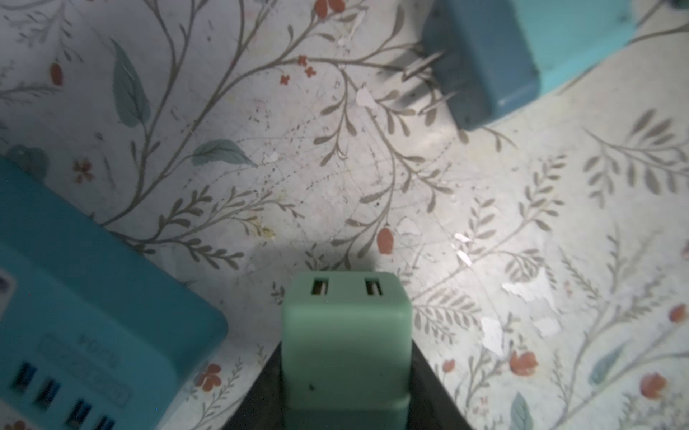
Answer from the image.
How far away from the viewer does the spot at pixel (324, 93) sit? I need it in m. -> Approximately 0.098 m.
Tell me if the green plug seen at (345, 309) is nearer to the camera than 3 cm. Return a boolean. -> False
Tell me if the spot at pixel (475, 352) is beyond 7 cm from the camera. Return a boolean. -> True
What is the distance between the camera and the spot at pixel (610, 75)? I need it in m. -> Approximately 0.093 m.
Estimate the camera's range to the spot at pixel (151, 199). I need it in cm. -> Approximately 10.5 cm.
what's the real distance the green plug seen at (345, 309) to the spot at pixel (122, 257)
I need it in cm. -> Approximately 9.8 cm.
